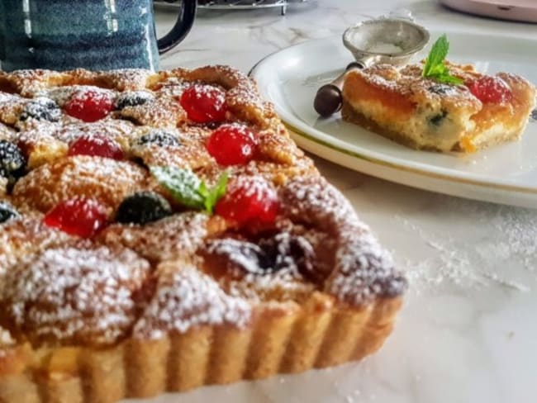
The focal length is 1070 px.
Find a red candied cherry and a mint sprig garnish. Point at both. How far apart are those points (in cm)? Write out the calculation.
Red candied cherry: pixel (249, 201), depth ≈ 33.6 cm
Mint sprig garnish: pixel (190, 187), depth ≈ 34.3 cm
Gap in the image plane ≈ 1.9 cm
Depth gap = 34.3 − 33.6 = 0.7 cm
Straight-line distance = √(gap in the image plane² + depth gap²) = √(1.9² + 0.7²) = 2.0 cm
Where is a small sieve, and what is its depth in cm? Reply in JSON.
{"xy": [373, 53], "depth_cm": 55.9}
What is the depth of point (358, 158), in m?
0.423
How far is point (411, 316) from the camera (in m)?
0.353
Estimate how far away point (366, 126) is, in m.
0.492
